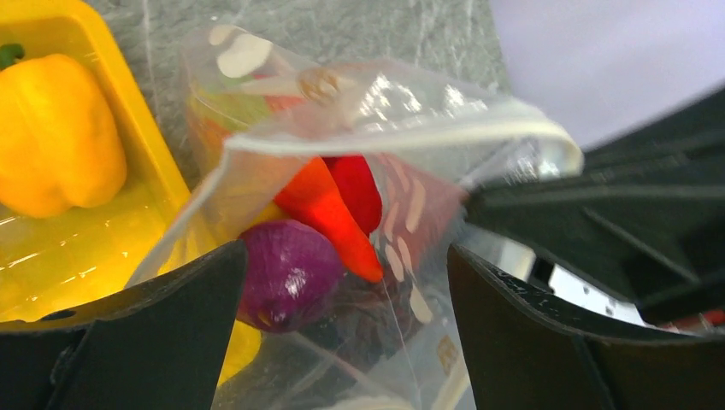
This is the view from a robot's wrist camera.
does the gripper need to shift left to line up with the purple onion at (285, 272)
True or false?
true
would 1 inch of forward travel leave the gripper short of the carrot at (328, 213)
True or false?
true
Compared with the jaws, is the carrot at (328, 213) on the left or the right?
left
